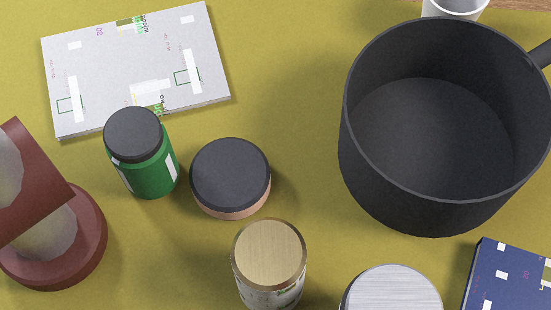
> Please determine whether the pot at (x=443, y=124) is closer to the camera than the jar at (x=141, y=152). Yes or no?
No
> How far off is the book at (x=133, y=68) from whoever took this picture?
Maybe 78.6 centimetres.
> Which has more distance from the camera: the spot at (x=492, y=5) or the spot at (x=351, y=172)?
The spot at (x=492, y=5), I'd say.
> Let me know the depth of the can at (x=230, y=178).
Maybe 70.2 centimetres.
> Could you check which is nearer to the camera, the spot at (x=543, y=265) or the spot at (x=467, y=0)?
Pretty sure it's the spot at (x=543, y=265).
